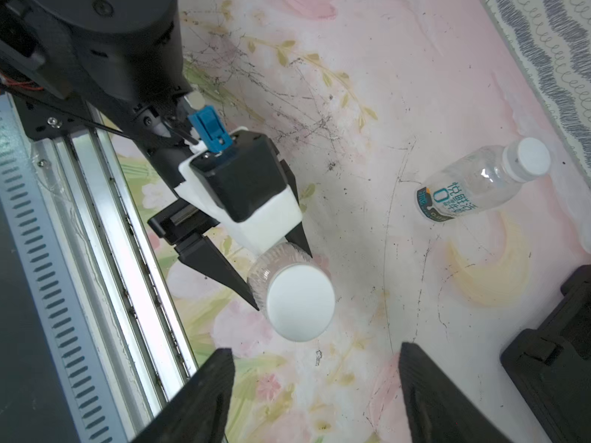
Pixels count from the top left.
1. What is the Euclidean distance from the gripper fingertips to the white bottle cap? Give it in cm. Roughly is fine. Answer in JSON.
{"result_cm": 4}
